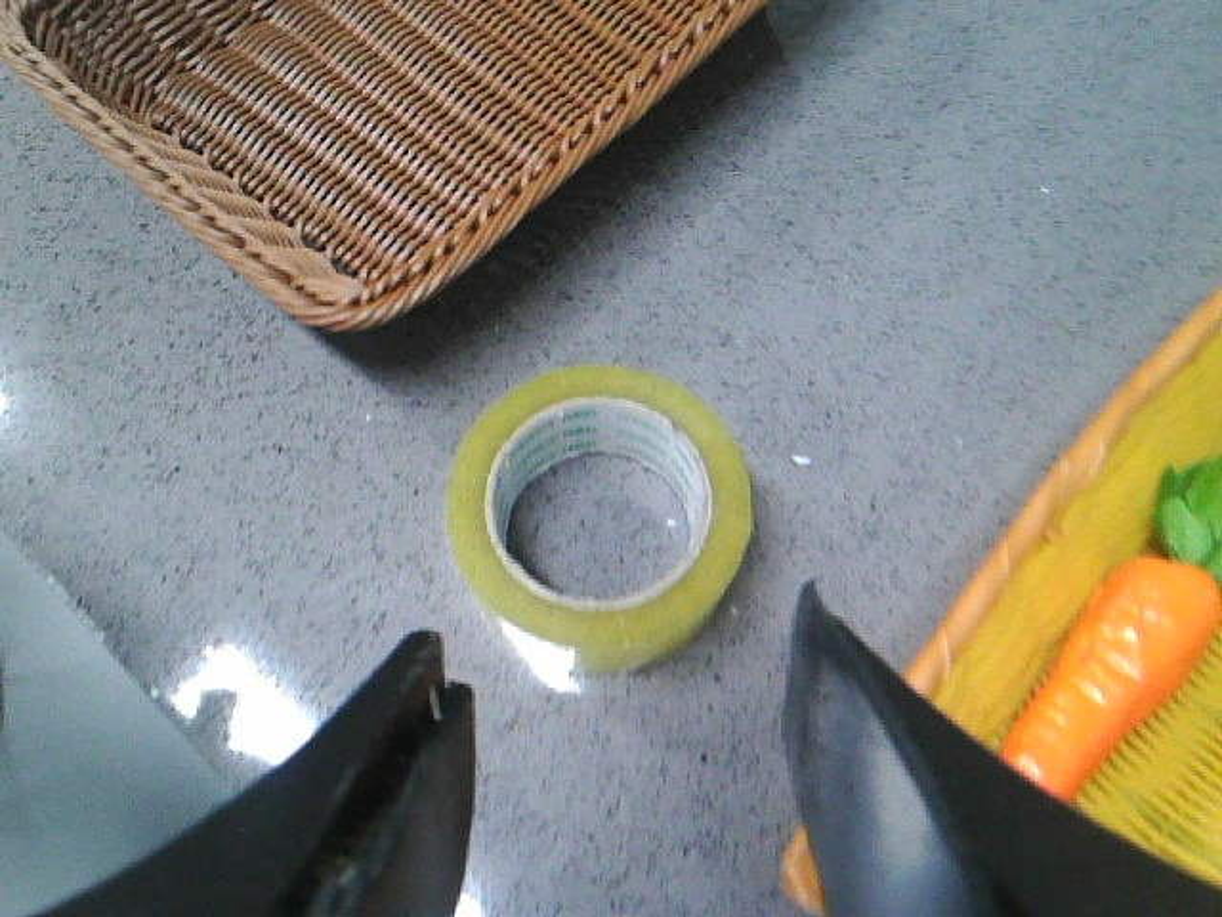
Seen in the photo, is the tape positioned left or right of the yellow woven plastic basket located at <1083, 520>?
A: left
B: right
A
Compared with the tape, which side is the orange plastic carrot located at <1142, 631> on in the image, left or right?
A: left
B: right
B
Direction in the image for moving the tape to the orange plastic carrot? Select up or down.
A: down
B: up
A
